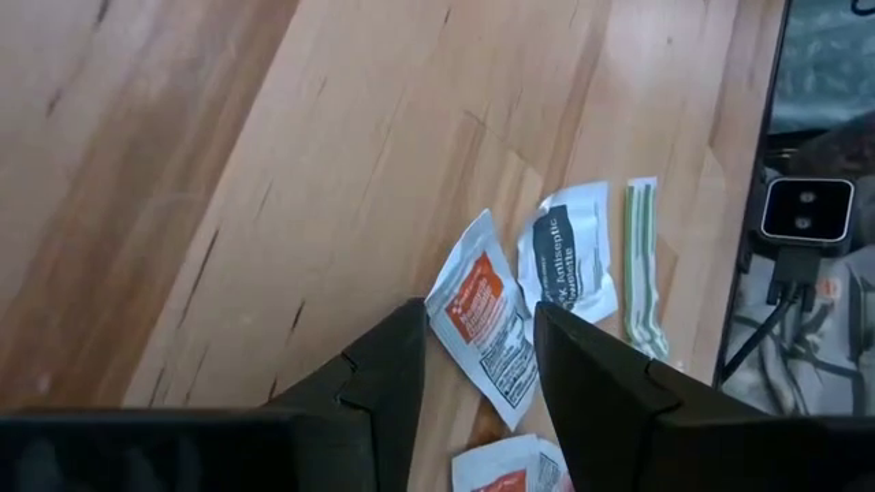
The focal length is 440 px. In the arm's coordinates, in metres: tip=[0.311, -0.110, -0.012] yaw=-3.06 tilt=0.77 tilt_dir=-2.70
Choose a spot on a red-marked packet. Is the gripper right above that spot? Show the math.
Red-marked packet: pixel (481, 328)
Going straight down, the gripper lands at: (448, 318)
Error right in the picture ≈ 0.013 m
Error up in the picture ≈ -0.005 m
Picture right, in the arm's axes = (cos(yaw), sin(yaw)) = (cos(-3.06), sin(-3.06)) = (-0.997, -0.082)
Picture up, in the arm's axes = (-sin(yaw), cos(yaw)) = (0.082, -0.997)
Move = error right × picture right + error up × picture up = 0.013 × (-0.997, -0.082) + (-0.005) × (0.082, -0.997) = (-0.013, 0.004) m
Target = tip + move = (0.311, -0.110) + (-0.013, 0.004) = (0.298, -0.106) m
Length of the move = √((-0.013)² + 0.004²) = 0.014 m
Lined up (within 0.02 m)? 0.014 < 0.02, so yes
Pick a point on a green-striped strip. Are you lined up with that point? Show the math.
Green-striped strip: pixel (640, 267)
Going straight down, the gripper lands at: (448, 318)
Error right in the picture ≈ 0.114 m
Error up in the picture ≈ 0.003 m
Picture right, in the arm's axes = (cos(yaw), sin(yaw)) = (cos(-3.06), sin(-3.06)) = (-0.997, -0.082)
Picture up, in the arm's axes = (-sin(yaw), cos(yaw)) = (0.082, -0.997)
Move = error right × picture right + error up × picture up = 0.114 × (-0.997, -0.082) + 0.003 × (0.082, -0.997) = (-0.113, -0.012) m
Target = tip + move = (0.311, -0.110) + (-0.113, -0.012) = (0.198, -0.122) m
Length of the move = √((-0.113)² + (-0.012)²) = 0.114 m
Lined up (within 0.02 m)? 0.114 ≥ 0.02, so no
